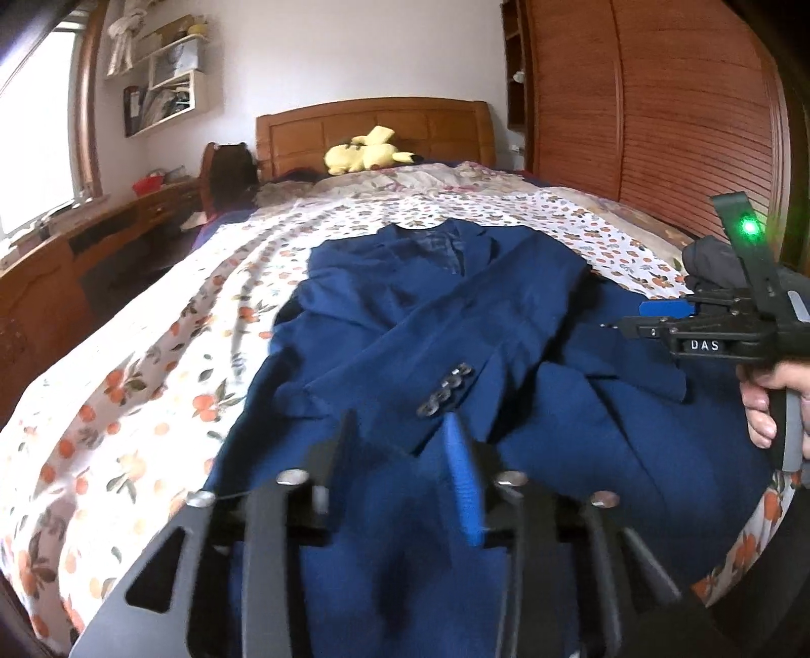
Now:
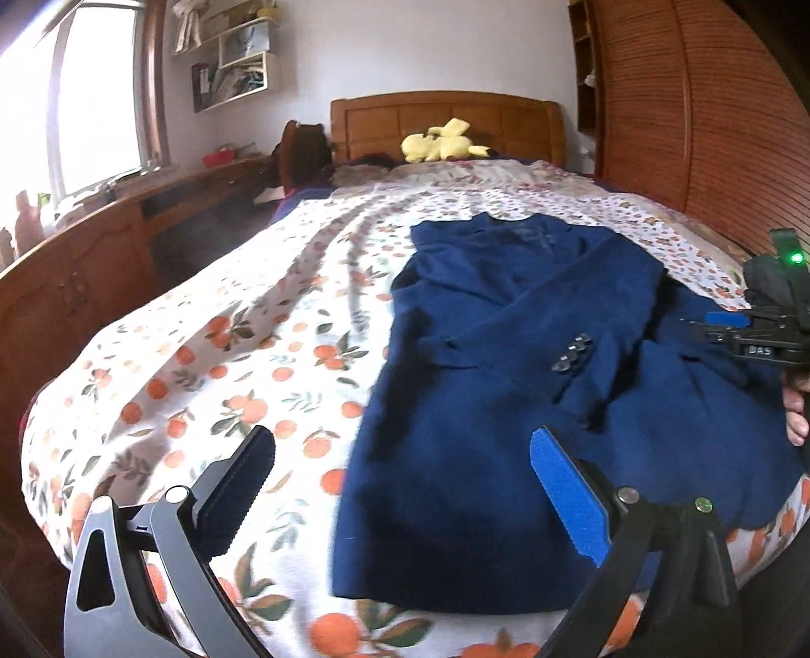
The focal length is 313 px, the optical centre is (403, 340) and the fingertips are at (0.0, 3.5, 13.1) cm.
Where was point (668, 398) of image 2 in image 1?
[571, 434]
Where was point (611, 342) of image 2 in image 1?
[498, 371]
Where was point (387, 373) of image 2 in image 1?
[233, 432]
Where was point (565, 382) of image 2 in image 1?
[431, 429]
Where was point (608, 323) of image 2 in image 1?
[499, 345]
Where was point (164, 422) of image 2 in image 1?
[73, 480]
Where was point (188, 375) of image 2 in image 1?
[90, 433]
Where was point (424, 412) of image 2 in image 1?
[268, 474]
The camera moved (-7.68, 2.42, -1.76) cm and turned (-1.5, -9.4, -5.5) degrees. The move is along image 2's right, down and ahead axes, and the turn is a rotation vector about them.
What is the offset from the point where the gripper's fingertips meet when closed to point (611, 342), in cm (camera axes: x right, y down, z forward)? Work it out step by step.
In image 1: (498, 371)
Lens distortion: too large to triangulate
Depth ≈ 22.5 cm
Right of the camera ≈ 17.8 cm
Down from the camera ≈ 0.2 cm
Offset = (right, down, depth) − fingertips = (17.8, 0.2, 22.5) − (0.0, 3.5, 13.1) = (17.8, -3.3, 9.4) cm
Between the fingers? no
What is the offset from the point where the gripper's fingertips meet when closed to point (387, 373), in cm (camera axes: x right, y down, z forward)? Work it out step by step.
In image 1: (233, 432)
Lens distortion: too large to triangulate
Depth ≈ 21.1 cm
Right of the camera = (x − centre x) × depth ÷ focal length = (387 − 403) × 21.1 ÷ 313 = -1.1 cm
Down from the camera = (y − centre y) × depth ÷ focal length = (373 − 340) × 21.1 ÷ 313 = 2.2 cm
Offset = (right, down, depth) − fingertips = (-1.1, 2.2, 21.1) − (0.0, 3.5, 13.1) = (-1.1, -1.3, 8.0) cm
Between the fingers? no
